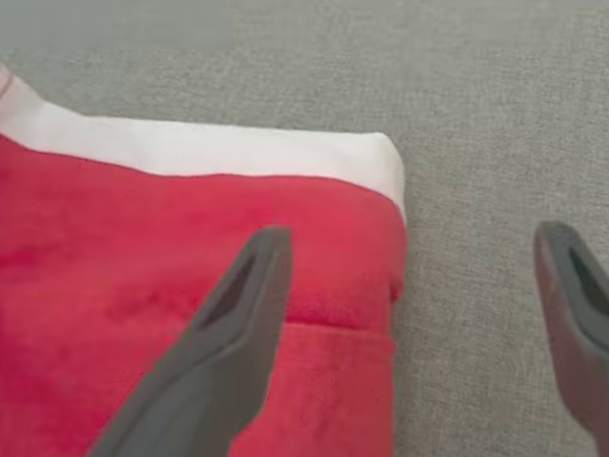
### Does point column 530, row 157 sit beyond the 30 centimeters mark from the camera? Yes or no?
No

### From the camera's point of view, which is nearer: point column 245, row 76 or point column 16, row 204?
point column 16, row 204

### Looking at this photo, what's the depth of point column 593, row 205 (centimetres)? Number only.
19.5

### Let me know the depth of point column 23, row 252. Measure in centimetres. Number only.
19.7

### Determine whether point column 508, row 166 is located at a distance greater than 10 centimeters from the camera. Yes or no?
Yes

